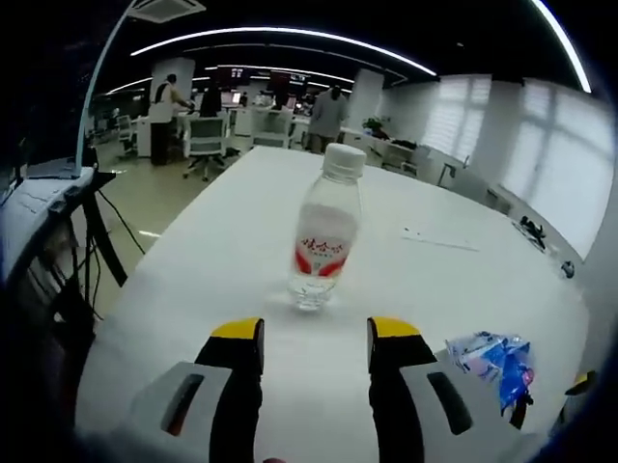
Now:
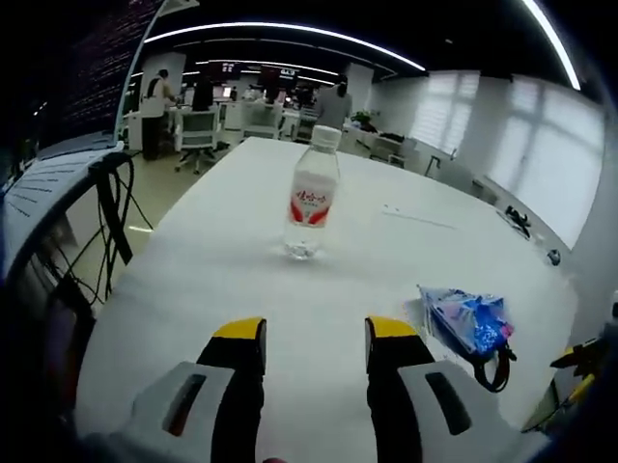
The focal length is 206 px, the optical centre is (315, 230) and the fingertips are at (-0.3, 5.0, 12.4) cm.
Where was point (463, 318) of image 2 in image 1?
[491, 379]
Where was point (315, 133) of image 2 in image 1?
[329, 155]
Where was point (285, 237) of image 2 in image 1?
[290, 281]
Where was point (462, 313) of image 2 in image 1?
[489, 373]
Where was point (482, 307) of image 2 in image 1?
[508, 356]
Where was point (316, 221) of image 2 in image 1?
[329, 273]
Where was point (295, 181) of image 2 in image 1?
[304, 220]
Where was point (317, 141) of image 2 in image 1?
[331, 167]
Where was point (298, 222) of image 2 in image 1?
[306, 273]
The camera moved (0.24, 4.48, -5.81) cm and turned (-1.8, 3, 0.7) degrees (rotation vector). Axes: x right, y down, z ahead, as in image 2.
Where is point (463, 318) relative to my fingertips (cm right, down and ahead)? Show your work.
Same point in image 1: (491, 379)
Lens distortion: too large to triangulate
Depth ≈ 18.3 cm
Right of the camera ≈ 17.8 cm
Down from the camera ≈ 10.6 cm
From the fingertips = (right, down, depth) - fingertips = (17.8, 10.6, 18.3) - (-0.3, 5.0, 12.4) = (18.1, 5.6, 5.9) cm
If I closed now, would that point be between the fingertips? no
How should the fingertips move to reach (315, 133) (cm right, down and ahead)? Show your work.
Same point in image 1: (329, 155)
Lens distortion: too large to triangulate
Depth ≈ 20.6 cm
Right of the camera ≈ 0.0 cm
Down from the camera ≈ -10.5 cm
From the fingertips = (right, down, depth) - fingertips = (0.0, -10.5, 20.6) - (-0.3, 5.0, 12.4) = (0.3, -15.5, 8.2) cm
If I closed now, would that point be between the fingertips? no
